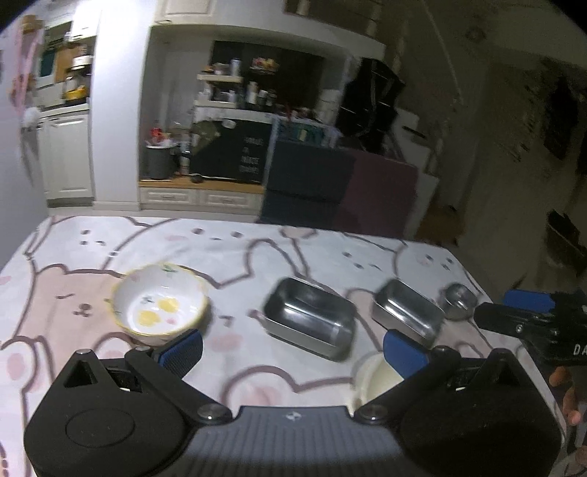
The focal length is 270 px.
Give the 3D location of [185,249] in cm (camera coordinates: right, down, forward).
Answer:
(-21.5, -3.8, 52.4)

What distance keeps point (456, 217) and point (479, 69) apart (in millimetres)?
1825

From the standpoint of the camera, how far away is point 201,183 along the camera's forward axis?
2.015 metres

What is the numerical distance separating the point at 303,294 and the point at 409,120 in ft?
6.912

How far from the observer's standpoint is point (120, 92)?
1.358 m

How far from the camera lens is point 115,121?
4.871 feet

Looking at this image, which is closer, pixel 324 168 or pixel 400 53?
pixel 324 168

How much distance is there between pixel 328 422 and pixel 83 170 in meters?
2.498

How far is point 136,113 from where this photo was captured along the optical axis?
4.910 ft

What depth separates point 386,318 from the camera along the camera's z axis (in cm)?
44.9

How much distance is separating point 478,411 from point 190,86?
2.530 metres

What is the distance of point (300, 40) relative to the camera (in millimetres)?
1484

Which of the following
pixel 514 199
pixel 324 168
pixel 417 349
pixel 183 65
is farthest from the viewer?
pixel 514 199

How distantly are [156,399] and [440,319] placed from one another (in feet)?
1.673

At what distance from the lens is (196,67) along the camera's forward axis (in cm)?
172.3

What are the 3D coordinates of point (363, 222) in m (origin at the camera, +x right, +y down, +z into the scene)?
(0.577, -0.374, 2.154)

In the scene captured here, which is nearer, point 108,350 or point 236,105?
point 108,350

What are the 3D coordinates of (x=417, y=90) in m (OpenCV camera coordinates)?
(1.021, -1.452, 1.727)

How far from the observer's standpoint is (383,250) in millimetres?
695

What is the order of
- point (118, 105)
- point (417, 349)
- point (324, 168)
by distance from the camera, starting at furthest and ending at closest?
1. point (118, 105)
2. point (324, 168)
3. point (417, 349)

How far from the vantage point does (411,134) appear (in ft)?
6.390

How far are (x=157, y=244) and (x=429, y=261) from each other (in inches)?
27.24

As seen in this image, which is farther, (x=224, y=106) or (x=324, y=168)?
(x=224, y=106)
